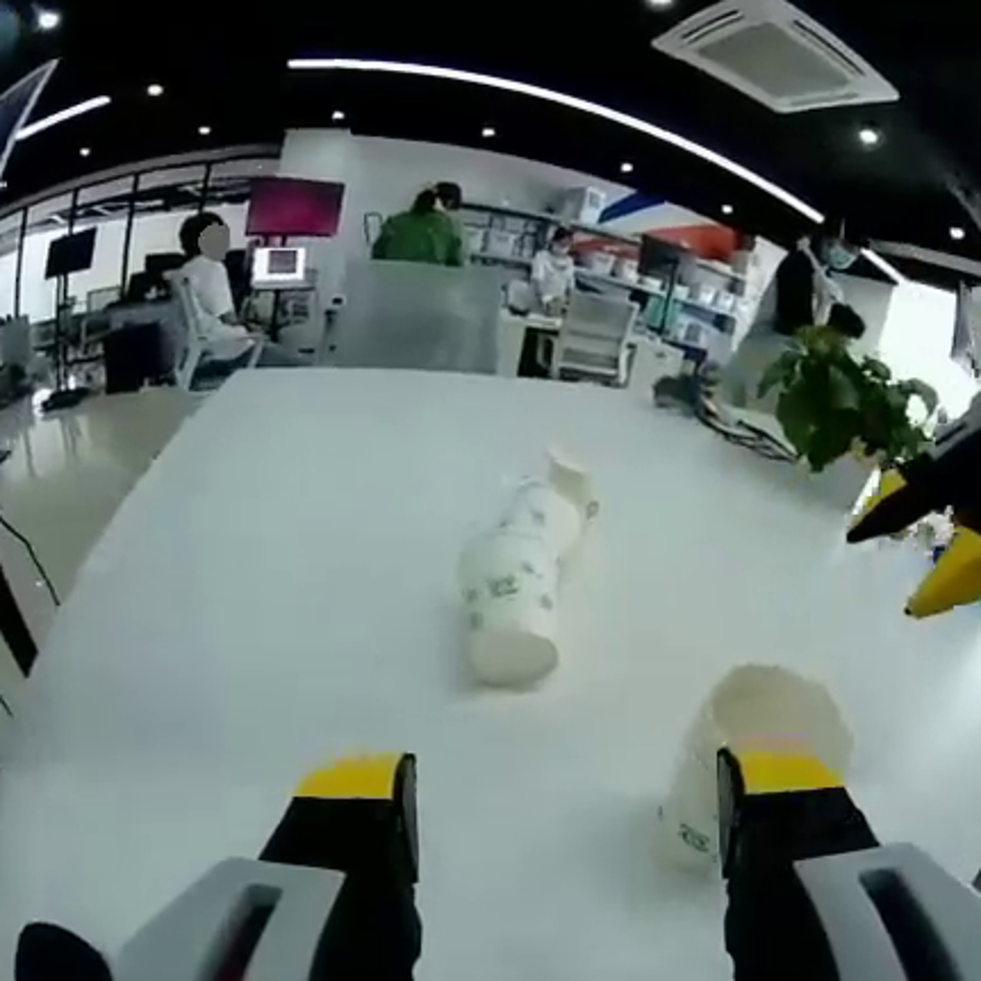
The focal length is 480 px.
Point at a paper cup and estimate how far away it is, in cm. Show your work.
Position in the image: (510, 572)
Endpoints: (509, 531), (509, 686)
Size in pixels = 686 - 531 = 155 px
Real size ~ 10.3 cm
Depth = focal length * real size / size in pixels = 480 * 10.3 / 155 = 31.9 cm
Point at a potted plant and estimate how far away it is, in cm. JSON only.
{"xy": [843, 413], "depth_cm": 69.7}
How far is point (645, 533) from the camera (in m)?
0.523
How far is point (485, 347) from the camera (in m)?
1.251
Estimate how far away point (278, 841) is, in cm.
6.2
